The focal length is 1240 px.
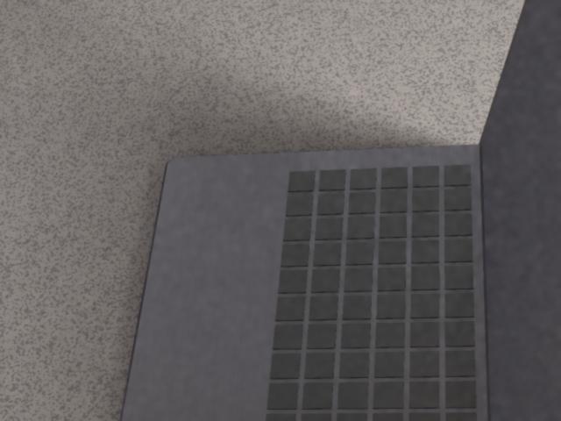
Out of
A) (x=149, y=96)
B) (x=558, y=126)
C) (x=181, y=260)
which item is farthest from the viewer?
(x=149, y=96)

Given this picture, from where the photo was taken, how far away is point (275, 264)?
727 mm

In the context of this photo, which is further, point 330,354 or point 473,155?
point 473,155

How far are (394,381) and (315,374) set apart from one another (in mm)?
43

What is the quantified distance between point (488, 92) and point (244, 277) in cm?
21.0

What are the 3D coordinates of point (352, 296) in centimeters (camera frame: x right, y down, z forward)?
(4.1, 4.8, 70.3)

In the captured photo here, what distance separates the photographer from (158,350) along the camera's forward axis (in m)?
0.701

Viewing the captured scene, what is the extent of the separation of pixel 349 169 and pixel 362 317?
11.1 cm

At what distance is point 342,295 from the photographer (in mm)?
706

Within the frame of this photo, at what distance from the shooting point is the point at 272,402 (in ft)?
2.188

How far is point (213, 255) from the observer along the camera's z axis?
738mm

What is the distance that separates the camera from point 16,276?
766 mm

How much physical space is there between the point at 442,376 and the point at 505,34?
0.913 ft

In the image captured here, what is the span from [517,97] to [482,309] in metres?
0.118

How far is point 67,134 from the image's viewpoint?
0.839 metres

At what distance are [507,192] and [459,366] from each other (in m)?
0.096

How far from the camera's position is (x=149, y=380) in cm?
68.9

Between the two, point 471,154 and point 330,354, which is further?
point 471,154

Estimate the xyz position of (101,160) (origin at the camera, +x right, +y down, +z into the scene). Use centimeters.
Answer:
(-11.8, -3.3, 81.8)

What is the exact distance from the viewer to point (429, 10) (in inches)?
33.98

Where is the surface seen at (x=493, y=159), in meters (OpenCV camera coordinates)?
(0.121, -0.029, 0.706)

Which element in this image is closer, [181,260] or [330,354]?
[330,354]

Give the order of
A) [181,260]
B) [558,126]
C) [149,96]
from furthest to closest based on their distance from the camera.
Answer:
[149,96] > [181,260] > [558,126]
